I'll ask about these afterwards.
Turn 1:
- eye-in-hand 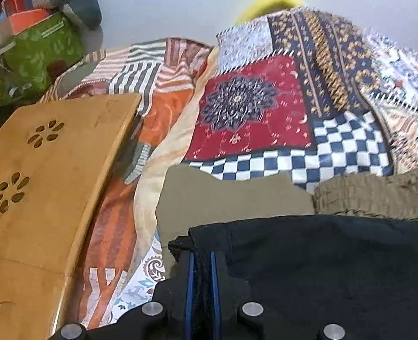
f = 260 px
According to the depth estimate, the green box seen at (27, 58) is 32.7in from the camera.
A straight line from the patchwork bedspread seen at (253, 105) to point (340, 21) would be 12.2in long.
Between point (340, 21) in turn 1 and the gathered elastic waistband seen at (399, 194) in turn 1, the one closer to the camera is the gathered elastic waistband seen at (399, 194) in turn 1.
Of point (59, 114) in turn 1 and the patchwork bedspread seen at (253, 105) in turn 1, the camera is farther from point (59, 114) in turn 1.
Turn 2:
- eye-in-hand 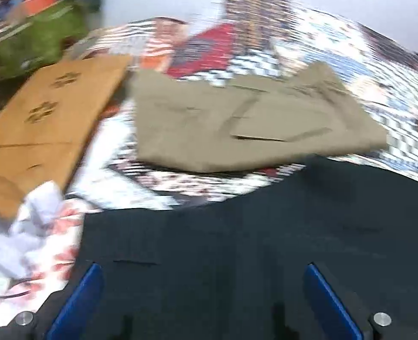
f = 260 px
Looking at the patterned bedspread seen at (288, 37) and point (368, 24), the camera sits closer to the patterned bedspread seen at (288, 37).
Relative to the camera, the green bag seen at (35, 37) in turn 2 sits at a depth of 38.5in.
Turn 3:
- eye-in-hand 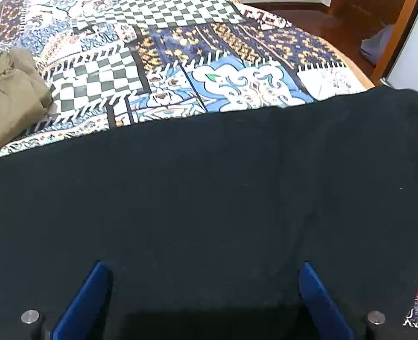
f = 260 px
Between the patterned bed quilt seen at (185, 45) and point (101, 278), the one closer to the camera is point (101, 278).
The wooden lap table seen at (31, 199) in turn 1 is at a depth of 11.9in.
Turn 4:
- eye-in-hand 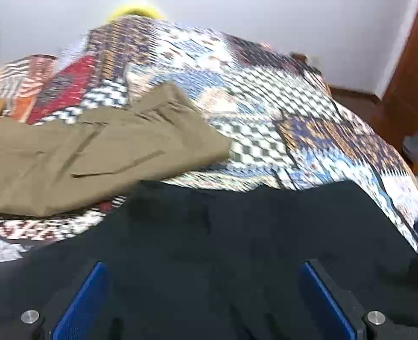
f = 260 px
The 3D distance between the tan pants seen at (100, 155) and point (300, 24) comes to 67.3in.
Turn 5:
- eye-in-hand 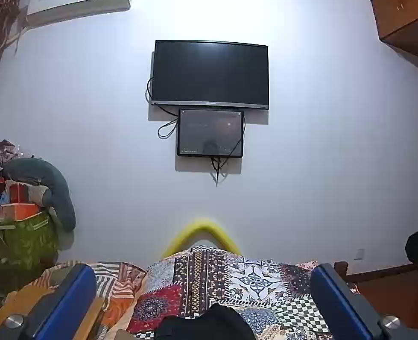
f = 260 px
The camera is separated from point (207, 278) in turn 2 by 7.3in.
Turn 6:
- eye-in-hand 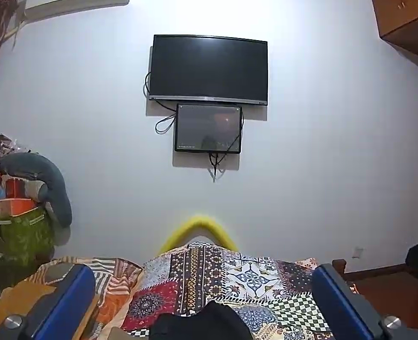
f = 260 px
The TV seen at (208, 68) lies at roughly 60.8in from the camera.
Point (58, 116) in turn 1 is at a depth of 17.3in.
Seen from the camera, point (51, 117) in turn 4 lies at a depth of 16.6in.
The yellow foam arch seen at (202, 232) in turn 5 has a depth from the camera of 65.5in.
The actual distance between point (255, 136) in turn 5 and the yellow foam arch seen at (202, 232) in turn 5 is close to 28.2in.
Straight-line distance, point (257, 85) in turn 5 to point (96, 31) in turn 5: 47.3in.
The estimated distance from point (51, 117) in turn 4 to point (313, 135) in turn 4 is 18.4in.
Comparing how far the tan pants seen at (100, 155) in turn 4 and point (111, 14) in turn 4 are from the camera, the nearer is the tan pants seen at (100, 155) in turn 4.
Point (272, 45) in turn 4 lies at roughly 62.3in from the camera.
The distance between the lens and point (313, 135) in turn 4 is 15.8in.
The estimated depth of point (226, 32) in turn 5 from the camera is 64.0in.
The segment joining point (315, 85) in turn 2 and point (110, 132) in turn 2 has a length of 11.5in.
